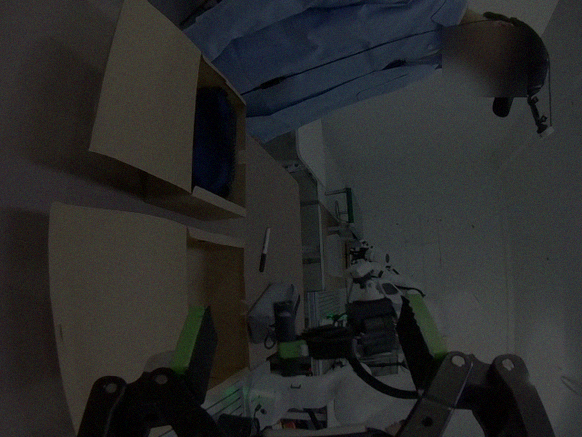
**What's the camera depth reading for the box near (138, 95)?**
32.0 centimeters.

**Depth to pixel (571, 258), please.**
210.6 centimeters.

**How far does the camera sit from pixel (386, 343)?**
46.0 centimeters.

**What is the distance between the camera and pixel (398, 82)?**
78.2 centimeters.

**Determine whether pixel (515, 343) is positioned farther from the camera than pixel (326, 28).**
Yes.

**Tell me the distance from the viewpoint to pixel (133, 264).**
31.7 centimeters.

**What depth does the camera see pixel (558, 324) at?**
220.8 centimeters.

